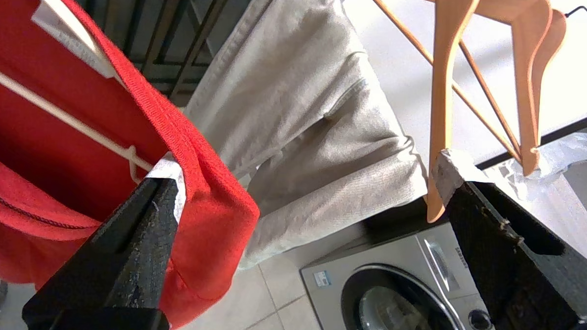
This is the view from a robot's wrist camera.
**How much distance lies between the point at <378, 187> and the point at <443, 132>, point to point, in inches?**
About 3.6 inches

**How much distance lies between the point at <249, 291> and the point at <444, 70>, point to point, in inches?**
About 41.3 inches

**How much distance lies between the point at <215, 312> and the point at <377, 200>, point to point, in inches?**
About 35.5 inches

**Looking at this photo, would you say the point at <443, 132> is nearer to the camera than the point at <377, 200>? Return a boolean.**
True

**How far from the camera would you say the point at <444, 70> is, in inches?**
About 11.9 inches

